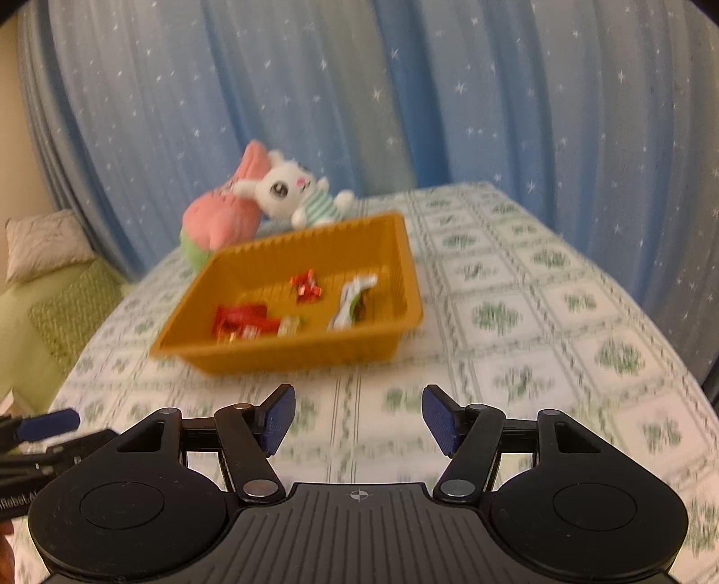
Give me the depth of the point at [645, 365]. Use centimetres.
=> 21.7 cm
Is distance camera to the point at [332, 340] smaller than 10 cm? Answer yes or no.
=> no
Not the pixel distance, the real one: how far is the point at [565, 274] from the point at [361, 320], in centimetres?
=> 24.9 cm
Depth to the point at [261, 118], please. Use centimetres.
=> 72.6 cm
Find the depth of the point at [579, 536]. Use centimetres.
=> 3.7 cm
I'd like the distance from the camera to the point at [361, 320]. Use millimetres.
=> 358 mm
